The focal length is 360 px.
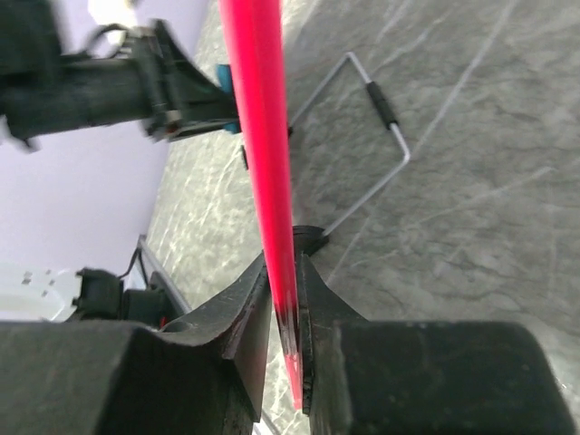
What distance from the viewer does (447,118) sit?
0.241m

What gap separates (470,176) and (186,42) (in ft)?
2.553

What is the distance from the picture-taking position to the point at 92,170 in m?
0.766

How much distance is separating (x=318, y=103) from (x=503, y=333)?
0.350 meters

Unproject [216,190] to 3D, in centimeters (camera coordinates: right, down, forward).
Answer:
(-12.3, -3.8, 54.2)

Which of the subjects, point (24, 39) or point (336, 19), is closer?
point (24, 39)

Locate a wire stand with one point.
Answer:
(381,102)

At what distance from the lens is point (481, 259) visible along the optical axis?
20.6 cm

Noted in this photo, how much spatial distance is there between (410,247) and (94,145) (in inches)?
29.21

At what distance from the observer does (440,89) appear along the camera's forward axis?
24.9 centimetres

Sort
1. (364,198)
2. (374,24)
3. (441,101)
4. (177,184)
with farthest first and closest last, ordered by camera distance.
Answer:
1. (177,184)
2. (374,24)
3. (364,198)
4. (441,101)

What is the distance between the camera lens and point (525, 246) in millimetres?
189

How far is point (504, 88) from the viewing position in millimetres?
214

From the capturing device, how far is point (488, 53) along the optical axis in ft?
0.740

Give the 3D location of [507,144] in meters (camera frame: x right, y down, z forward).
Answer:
(0.123, -0.042, 0.207)

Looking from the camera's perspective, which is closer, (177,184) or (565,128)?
(565,128)

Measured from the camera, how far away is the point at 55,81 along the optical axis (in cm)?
28.6

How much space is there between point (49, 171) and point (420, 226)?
2.532ft
